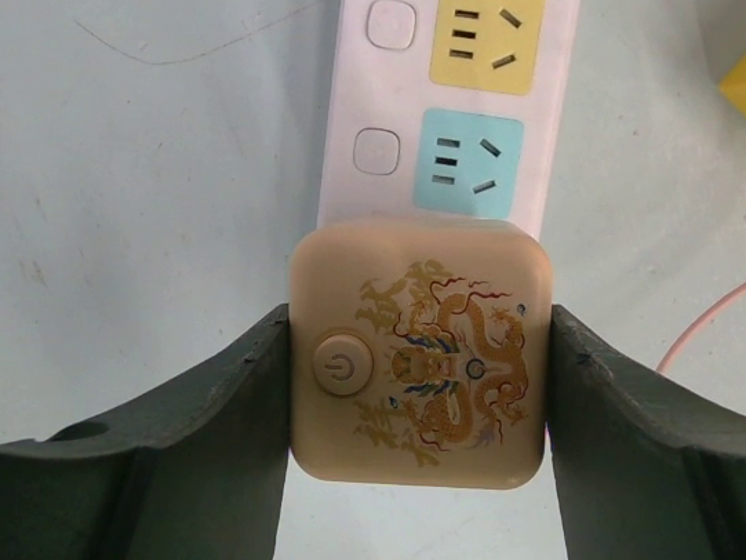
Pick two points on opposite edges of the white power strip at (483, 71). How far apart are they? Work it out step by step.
Physical span ≈ 7.7 cm
Edge pixels: (337, 55), (566, 81)
Span in the image = √((566 - 337)² + (81 - 55)²) = 230 px
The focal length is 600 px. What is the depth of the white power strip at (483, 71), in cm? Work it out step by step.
Depth = focal length × physical span / span in the image = 600 × 7.7 / 230 = 20.1 cm
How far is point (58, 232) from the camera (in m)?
0.249
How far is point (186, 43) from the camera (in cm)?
23.1
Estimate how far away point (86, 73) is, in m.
0.236
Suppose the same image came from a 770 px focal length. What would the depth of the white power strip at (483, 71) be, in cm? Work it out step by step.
Depth = focal length × physical span / span in the image = 770 × 7.7 / 230 = 25.8 cm
